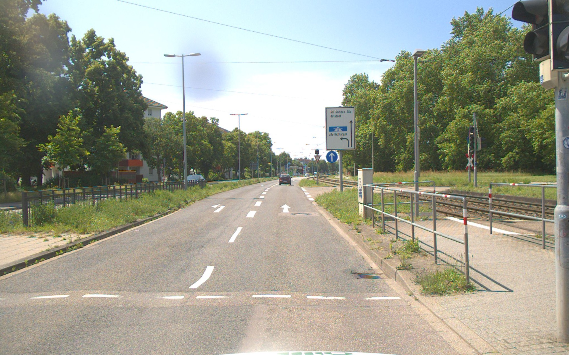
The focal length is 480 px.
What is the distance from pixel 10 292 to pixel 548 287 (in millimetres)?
6789

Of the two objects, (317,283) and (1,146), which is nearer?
(317,283)

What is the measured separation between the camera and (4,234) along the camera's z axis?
11.2 m

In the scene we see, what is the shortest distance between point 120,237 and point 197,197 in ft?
53.3

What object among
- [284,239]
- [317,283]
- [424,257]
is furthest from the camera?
[284,239]

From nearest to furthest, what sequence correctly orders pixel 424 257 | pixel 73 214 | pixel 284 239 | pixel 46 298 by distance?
pixel 46 298 < pixel 424 257 < pixel 284 239 < pixel 73 214

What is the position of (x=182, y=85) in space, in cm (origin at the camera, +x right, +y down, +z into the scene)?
(-678, -545, 3055)

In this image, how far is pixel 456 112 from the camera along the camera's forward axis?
2997 inches

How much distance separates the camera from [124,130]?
2164 inches

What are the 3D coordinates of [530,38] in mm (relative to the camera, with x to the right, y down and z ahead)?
(2218, -1199, 4398)

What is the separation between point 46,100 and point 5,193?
913 cm

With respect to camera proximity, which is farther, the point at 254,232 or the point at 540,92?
the point at 540,92

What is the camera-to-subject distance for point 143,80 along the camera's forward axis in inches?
2487

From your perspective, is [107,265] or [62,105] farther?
[62,105]

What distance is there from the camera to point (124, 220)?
13609mm

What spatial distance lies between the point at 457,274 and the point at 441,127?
76963 millimetres

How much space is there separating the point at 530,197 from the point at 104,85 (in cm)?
4835

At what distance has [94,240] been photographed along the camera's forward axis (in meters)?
10.6

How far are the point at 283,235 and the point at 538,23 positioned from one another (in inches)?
324

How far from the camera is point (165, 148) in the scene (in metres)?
75.2

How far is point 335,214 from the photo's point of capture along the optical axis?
15856 millimetres

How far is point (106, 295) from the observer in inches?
236

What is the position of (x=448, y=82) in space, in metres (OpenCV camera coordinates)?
(24.68, -13.58, 74.02)
